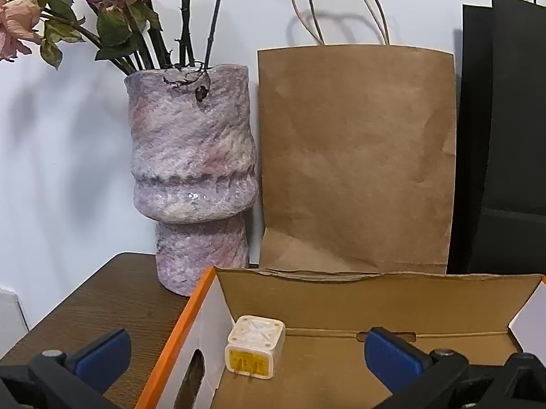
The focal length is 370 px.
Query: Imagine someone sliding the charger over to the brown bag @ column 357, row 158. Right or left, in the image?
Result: Right
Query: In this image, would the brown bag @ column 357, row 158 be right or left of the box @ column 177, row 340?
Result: Right
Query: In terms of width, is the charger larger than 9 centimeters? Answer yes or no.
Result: No
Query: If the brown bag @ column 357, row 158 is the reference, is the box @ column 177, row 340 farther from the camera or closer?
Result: Closer
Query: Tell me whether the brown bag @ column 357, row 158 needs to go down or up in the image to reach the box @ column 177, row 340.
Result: Down
